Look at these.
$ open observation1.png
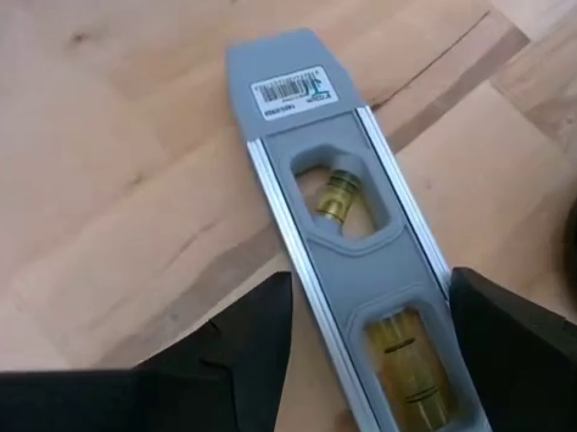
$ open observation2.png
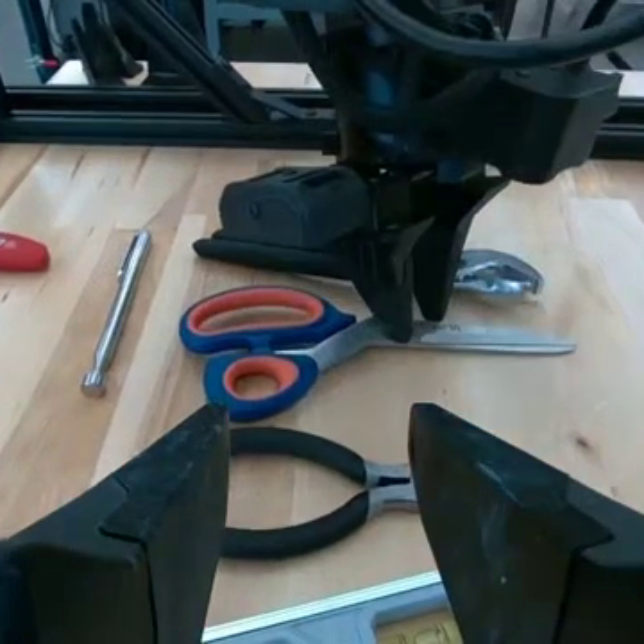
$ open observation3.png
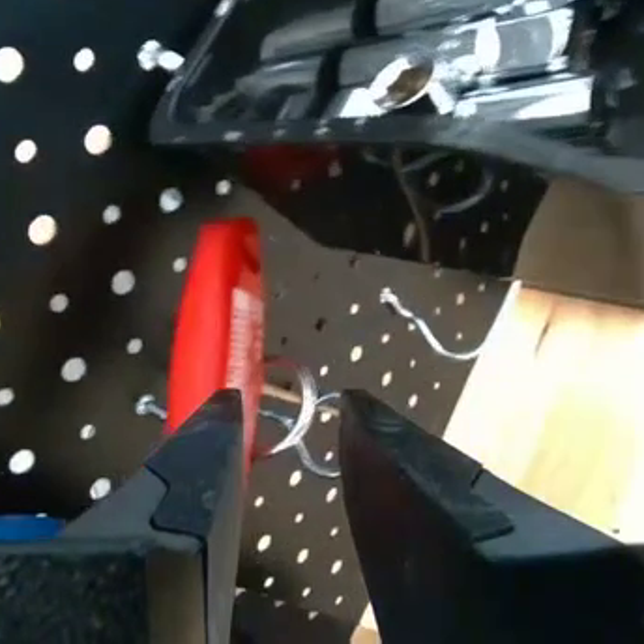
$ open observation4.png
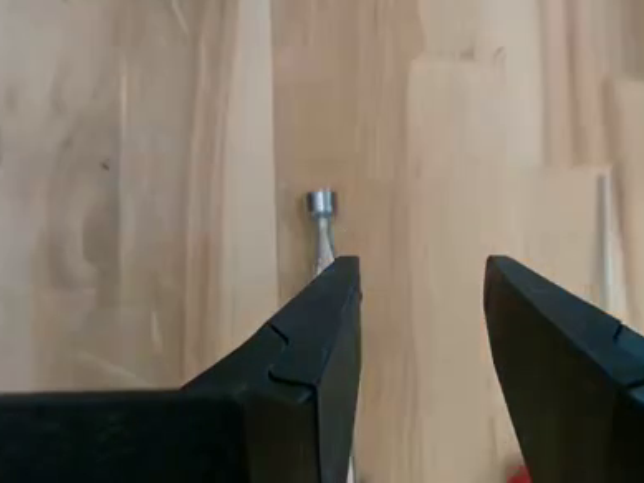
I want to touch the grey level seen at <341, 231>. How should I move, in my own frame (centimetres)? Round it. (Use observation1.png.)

Move the gripper 1cm left, 2cm up and 1cm back.

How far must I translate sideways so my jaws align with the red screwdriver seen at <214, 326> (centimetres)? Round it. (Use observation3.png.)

It comes to 2cm left.

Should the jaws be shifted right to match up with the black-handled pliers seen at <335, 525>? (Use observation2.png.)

Yes.

